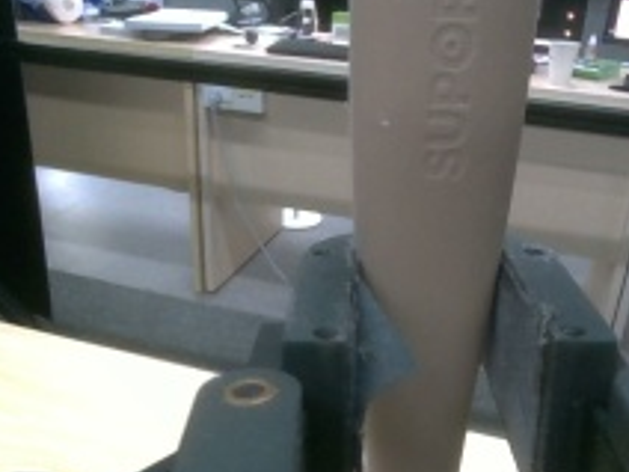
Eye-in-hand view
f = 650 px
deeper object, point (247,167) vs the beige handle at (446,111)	point (247,167)
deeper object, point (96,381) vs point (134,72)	point (134,72)
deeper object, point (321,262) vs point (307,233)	point (307,233)
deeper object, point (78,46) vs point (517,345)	point (78,46)
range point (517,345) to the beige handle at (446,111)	0.032 m
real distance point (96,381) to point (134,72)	0.893 m
